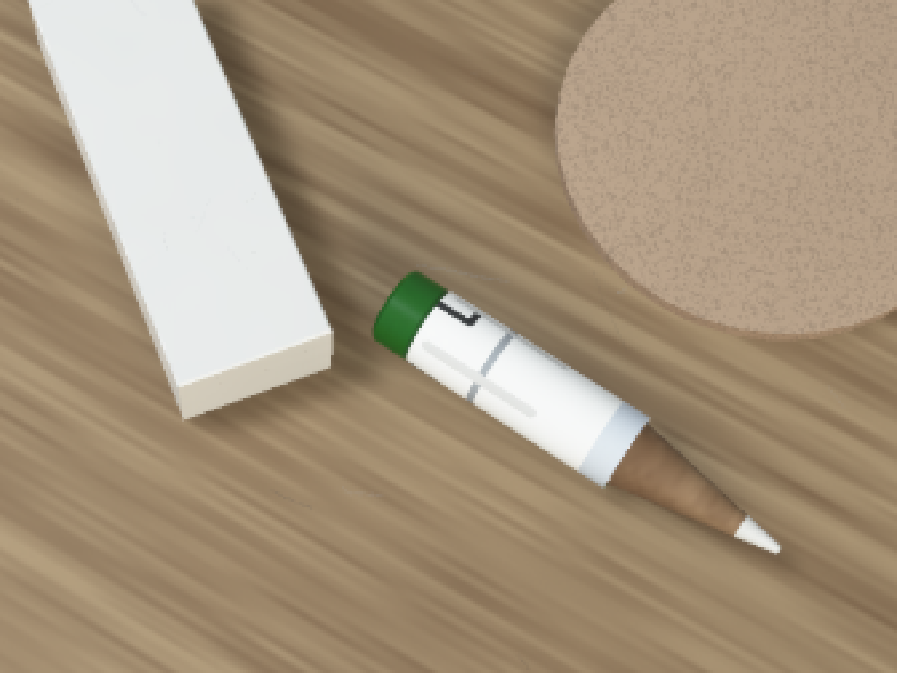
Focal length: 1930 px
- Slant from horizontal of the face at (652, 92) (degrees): 0°
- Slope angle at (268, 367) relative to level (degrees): 89°
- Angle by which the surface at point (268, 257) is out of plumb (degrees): 90°
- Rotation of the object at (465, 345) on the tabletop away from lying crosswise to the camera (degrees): 33°
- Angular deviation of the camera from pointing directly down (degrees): 22°
